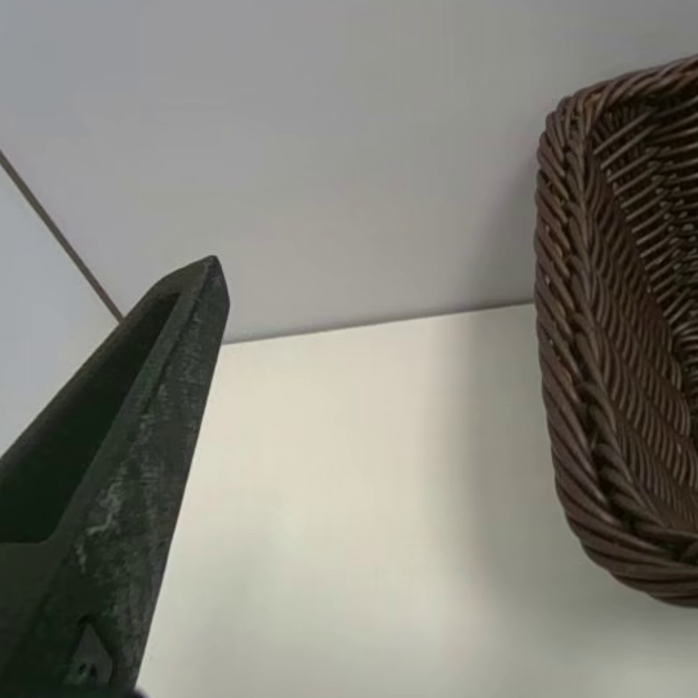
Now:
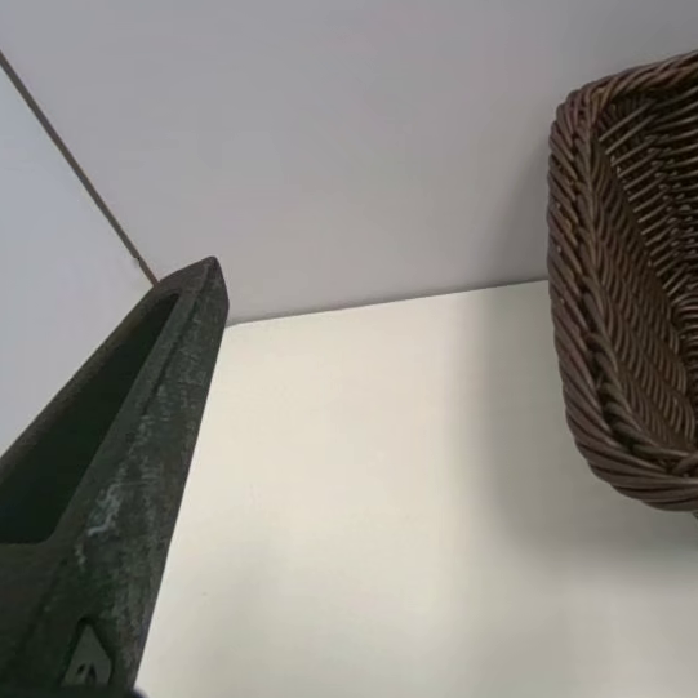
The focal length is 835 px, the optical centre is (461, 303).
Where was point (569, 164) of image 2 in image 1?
[560, 181]
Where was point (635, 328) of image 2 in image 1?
[634, 368]
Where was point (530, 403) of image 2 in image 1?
[517, 442]
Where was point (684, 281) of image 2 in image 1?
[687, 308]
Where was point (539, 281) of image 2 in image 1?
[528, 308]
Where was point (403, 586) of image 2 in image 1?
[372, 654]
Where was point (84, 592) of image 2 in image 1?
on the gripper
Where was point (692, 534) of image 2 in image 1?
out of view
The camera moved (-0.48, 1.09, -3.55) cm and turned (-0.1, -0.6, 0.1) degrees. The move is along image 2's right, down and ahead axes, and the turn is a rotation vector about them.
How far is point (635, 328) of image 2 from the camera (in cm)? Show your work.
Match in image 1: (634, 368)
Lens distortion: small
Without the rotation = (634, 368) rotated by (0.1, 0.6, -0.1) degrees = (643, 366)
Shift in y = 366 - 328 = 38 px
Pixels from centre = 366 - 303 = 63 px
Depth = (focal length × move down - pixels from centre × move ahead) / shift = (835 × 1.09 - 63 × (-3.55)) / 38 = (910.15 - (-223.65)) / 38 = 1133.8 / 38 = 29.8 cm
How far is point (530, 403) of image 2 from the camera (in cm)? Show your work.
Match in image 1: (517, 442)
Lens distortion: small
Without the rotation = (517, 442) rotated by (0.1, 0.6, -0.1) degrees = (526, 441)
Shift in y = 441 - 403 = 38 px
Pixels from centre = 441 - 303 = 138 px
Depth = (focal length × move down - pixels from centre × move ahead) / shift = (835 × 1.09 - 138 × (-3.55)) / 38 = (910.15 - (-489.9)) / 38 = 1400.05 / 38 = 36.8 cm
